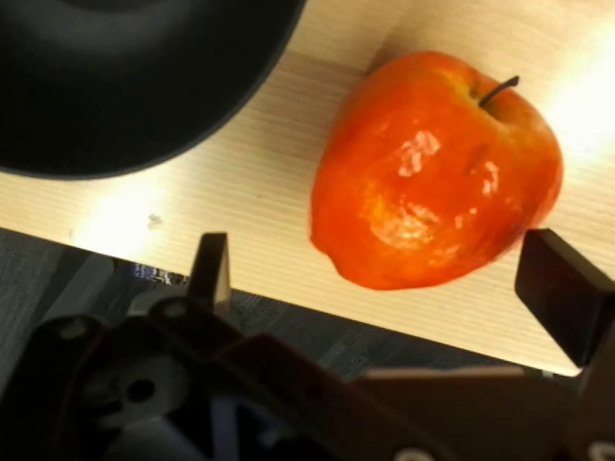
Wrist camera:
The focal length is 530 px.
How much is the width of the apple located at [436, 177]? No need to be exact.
Looks like 8 cm.

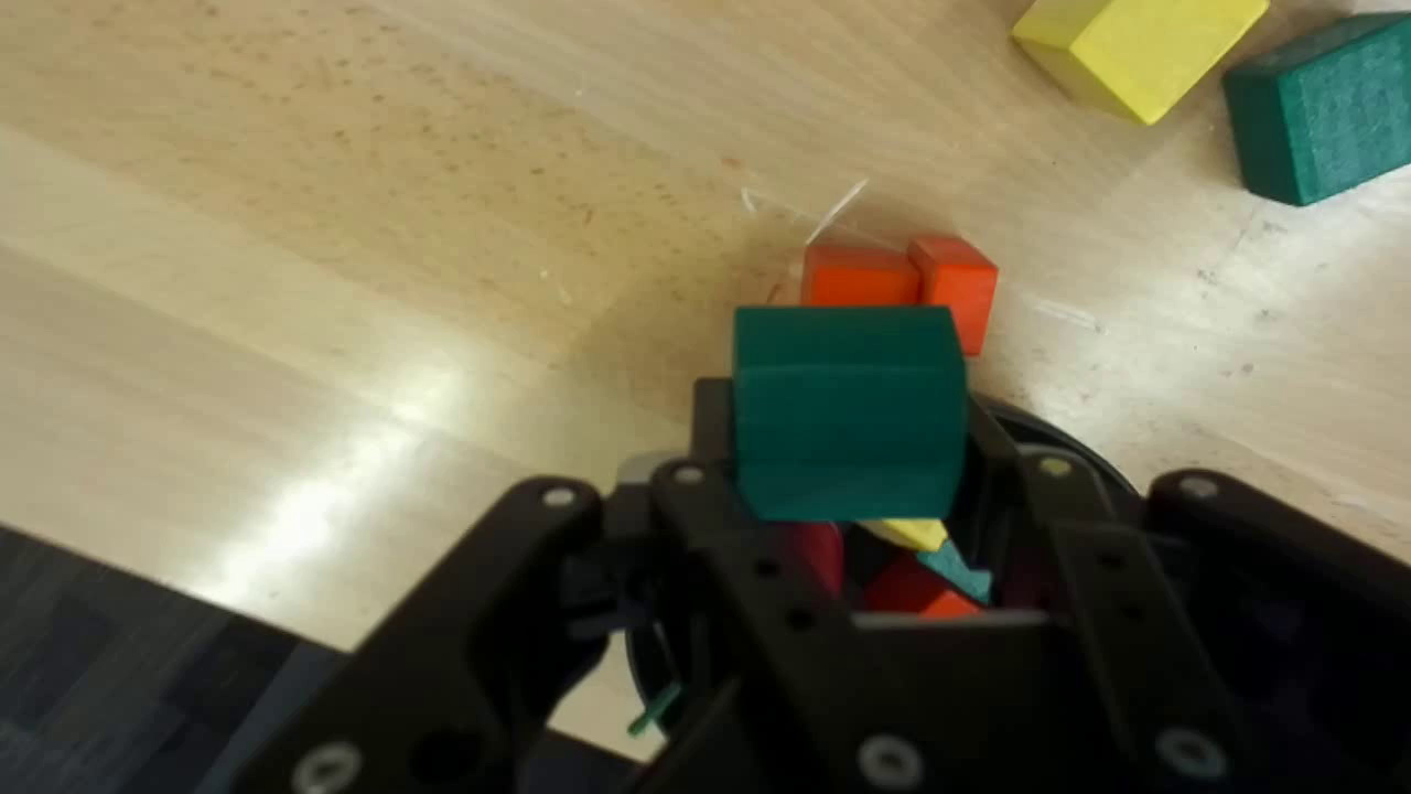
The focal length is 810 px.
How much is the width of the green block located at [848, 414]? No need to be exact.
Looks like 4 cm.

